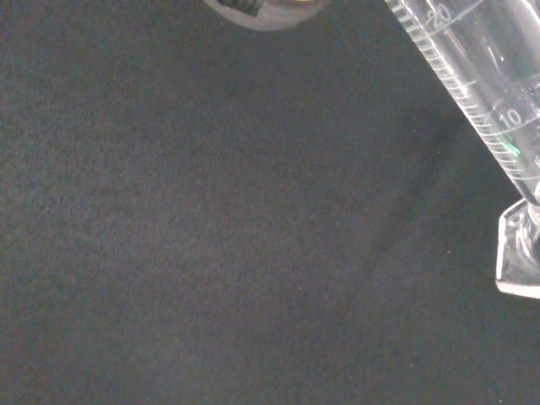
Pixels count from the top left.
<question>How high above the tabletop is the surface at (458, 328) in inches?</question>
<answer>0.0 in</answer>
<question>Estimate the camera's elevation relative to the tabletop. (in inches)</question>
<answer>10.7 in</answer>
